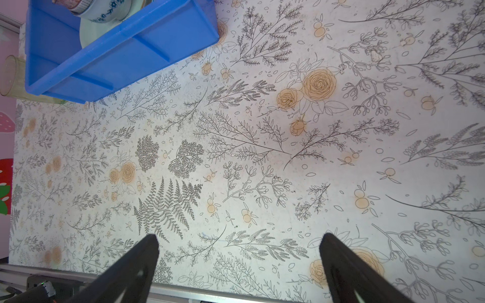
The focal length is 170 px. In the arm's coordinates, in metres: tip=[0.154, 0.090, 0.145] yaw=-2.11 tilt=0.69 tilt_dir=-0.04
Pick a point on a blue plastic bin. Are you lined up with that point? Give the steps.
Blue plastic bin: pixel (71, 73)
Spot straight below the gripper: (277, 201)
Offset right in the picture ≈ -0.302 m
Offset up in the picture ≈ 0.184 m
Picture right, in the arm's axes = (cos(yaw), sin(yaw)) = (cos(-2.11), sin(-2.11)) = (-0.513, -0.858)
Picture up, in the arm's axes = (-sin(yaw), cos(yaw)) = (0.858, -0.513)
Move = offset right · picture right + offset up · picture up = -0.302 · (-0.513, -0.858) + 0.184 · (0.858, -0.513) = (0.313, 0.165) m
Goal = tip + move = (0.154, 0.090) + (0.313, 0.165) = (0.467, 0.255) m
Length of the move = √(0.313² + 0.165²) = 0.354 m
Lined up (within 0.02 m)? 0.354 ≥ 0.02, so no
